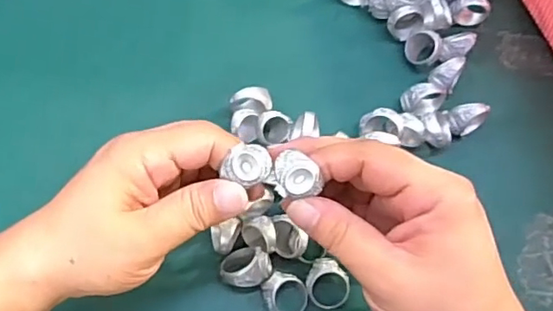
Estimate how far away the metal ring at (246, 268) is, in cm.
33.0
